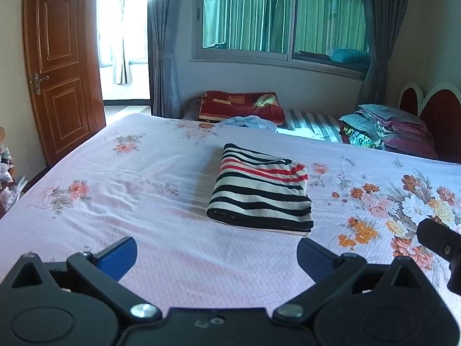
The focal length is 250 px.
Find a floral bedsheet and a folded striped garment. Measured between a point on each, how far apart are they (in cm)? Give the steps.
Floral bedsheet: at (157, 188), depth ≈ 58.4 cm
Folded striped garment: at (262, 193), depth ≈ 51.2 cm
Difference in the image plane ≈ 23.6 cm
Depth difference = 58.4 − 51.2 = 7.2 cm
Total distance = √(difference in the image plane² + depth difference²) = √(23.6² + 7.2²) = 24.7 cm
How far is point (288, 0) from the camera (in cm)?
172.1
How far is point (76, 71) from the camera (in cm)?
199.6
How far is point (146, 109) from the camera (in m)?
3.15
